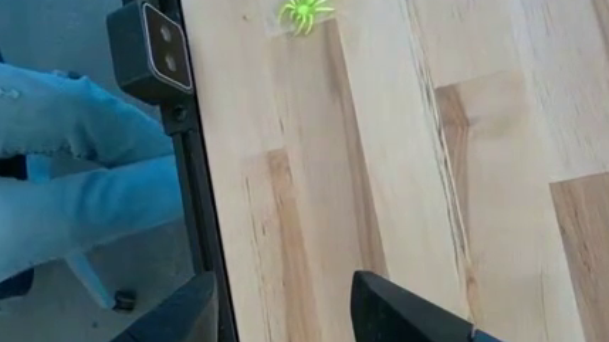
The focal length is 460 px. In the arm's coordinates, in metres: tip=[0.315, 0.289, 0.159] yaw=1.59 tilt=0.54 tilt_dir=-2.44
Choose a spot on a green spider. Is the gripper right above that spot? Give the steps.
Green spider: pixel (305, 4)
Where the gripper would land: (369, 256)
Error right in the image ≈ -0.035 m
Error up in the image ≈ 0.152 m
Image right, in the arm's axes = (cos(yaw), sin(yaw)) = (cos(1.59), sin(1.59)) = (-0.019, 1.000)
Image up, in the arm's axes = (-sin(yaw), cos(yaw)) = (-1.000, -0.019)
Move = error right × image right + error up × image up = -0.035 × (-0.019, 1.000) + 0.152 × (-1.000, -0.019) = (-0.151, -0.038) m
Goal = tip + move = (0.315, 0.289) + (-0.151, -0.038) = (0.164, 0.251) m
Distance to move = √((-0.151)² + (-0.038)²) = 0.156 m
Lined up (within 0.02 m)? 0.156 ≥ 0.02, so no
